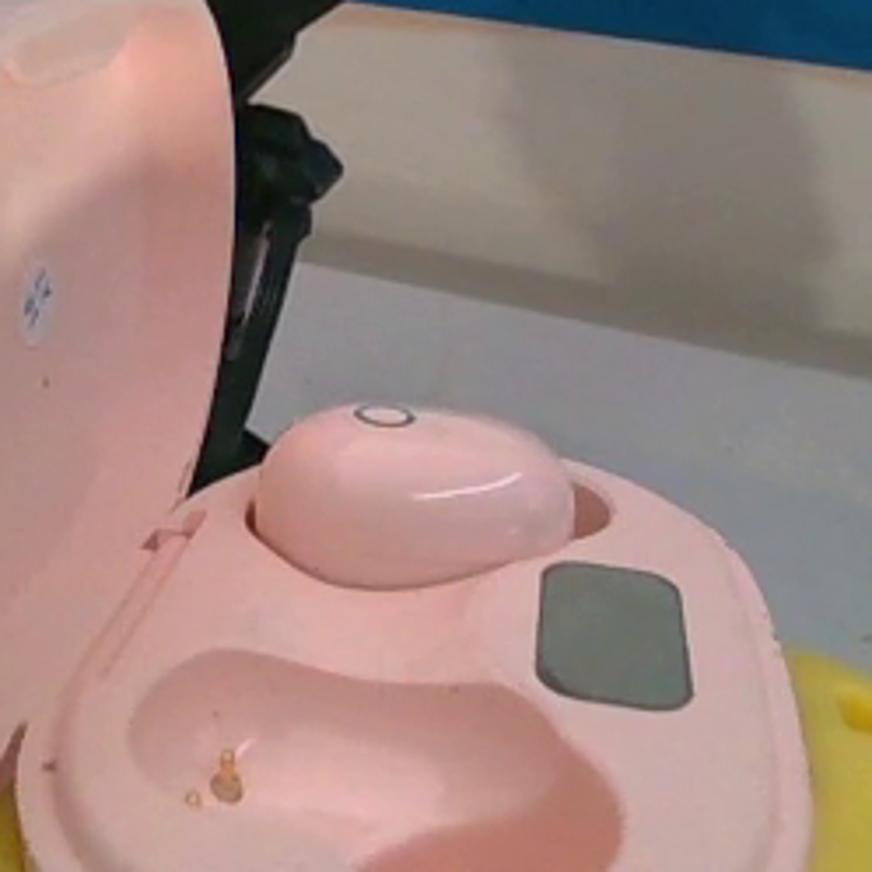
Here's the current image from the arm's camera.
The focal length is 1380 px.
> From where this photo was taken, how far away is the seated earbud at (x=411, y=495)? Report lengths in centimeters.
8.9 centimeters.
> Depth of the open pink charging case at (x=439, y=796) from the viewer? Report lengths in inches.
3.0 inches.
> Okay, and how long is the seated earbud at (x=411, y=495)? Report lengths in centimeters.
2.2 centimeters.
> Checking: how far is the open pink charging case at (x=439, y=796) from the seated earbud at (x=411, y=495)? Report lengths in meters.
0.020 meters.
